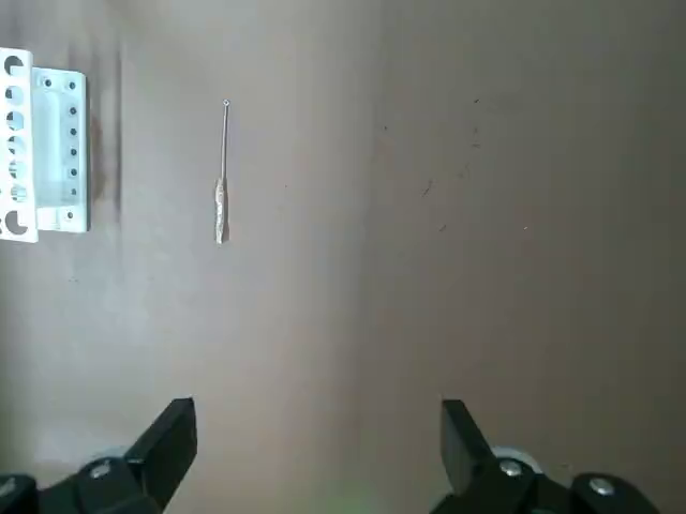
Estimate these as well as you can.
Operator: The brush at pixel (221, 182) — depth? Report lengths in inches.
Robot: 22.6
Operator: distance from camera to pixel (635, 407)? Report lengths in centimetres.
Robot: 60.1
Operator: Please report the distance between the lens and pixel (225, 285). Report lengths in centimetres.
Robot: 60.2
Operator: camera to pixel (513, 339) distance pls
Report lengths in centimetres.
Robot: 59.3
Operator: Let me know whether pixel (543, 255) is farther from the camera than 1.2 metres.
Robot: No.
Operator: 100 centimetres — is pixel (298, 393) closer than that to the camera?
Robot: Yes.
